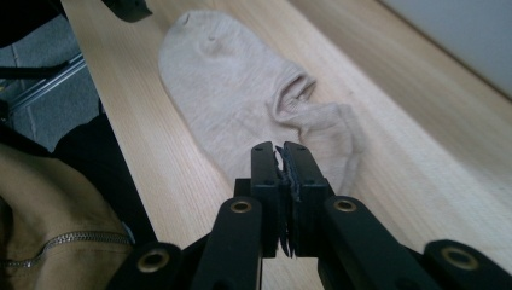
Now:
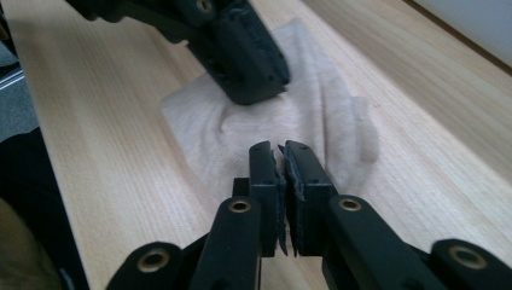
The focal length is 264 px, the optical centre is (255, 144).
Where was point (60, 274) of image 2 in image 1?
[123, 225]
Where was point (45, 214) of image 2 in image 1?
[108, 182]
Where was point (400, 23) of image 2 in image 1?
[375, 25]
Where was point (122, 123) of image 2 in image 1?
[165, 110]
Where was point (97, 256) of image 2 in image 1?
[153, 200]
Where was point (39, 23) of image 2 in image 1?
[102, 37]
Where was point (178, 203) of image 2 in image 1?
[205, 165]
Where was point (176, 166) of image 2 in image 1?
[204, 139]
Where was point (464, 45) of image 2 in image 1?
[425, 41]
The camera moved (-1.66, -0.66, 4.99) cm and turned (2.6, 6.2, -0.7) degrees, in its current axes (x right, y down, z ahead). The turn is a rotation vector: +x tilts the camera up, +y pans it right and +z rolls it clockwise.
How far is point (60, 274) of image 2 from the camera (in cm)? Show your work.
Match in image 1: (123, 225)
Lens distortion: small
Without the rotation = (123, 225) rotated by (-2.6, -6.2, 0.7) degrees = (81, 242)
Parallax in y = 242 - 274 = -32 px
Pixels from centre = 242 - 144 = 98 px
Depth = (focal length * move down - pixels from centre * move ahead) / parallax = (264 * (-0.66) - 98 * 4.99) / (-32) = (-174.24 - 489.02) / (-32) = -663.26 / (-32) = 20.7 cm
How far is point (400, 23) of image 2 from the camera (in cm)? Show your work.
Match in image 1: (375, 25)
Lens distortion: small
Without the rotation = (375, 25) rotated by (-2.6, -6.2, 0.7) degrees = (341, 45)
Parallax in x = 341 - 400 = -59 px
Pixels from centre = 341 - 255 = 86 px
Depth = (focal length * move right - pixels from centre * move ahead) / parallax = (264 * (-1.66) - 86 * 4.99) / (-59) = (-438.24 - 429.14) / (-59) = -867.38 / (-59) = 14.7 cm
